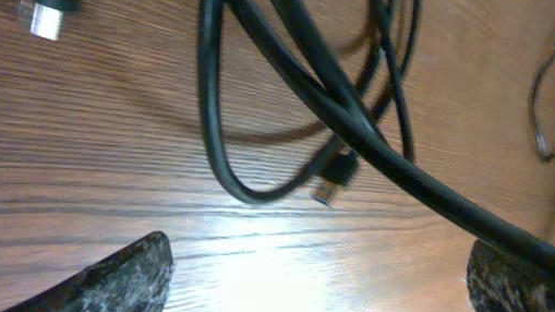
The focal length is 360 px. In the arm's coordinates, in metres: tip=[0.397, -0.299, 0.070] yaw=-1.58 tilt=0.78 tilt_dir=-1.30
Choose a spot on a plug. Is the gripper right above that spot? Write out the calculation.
Plug: pixel (339, 171)
Where the gripper would land: (196, 172)
Error right in the image ~ 0.080 m
Error up in the image ~ -0.019 m
Image right, in the arm's axes = (cos(yaw), sin(yaw)) = (cos(-1.58), sin(-1.58)) = (-0.009, -1.000)
Image up, in the arm's axes = (-sin(yaw), cos(yaw)) = (1.000, -0.009)
Move = error right * image right + error up * image up = 0.080 * (-0.009, -1.000) + (-0.019) * (1.000, -0.009) = (-0.020, -0.080) m
Goal = tip + move = (0.397, -0.299) + (-0.020, -0.080) = (0.377, -0.379) m
Distance to move = sqrt((-0.020)**2 + (-0.080)**2) = 0.082 m
Lined up (within 0.02 m)? 0.082 >= 0.02, so no
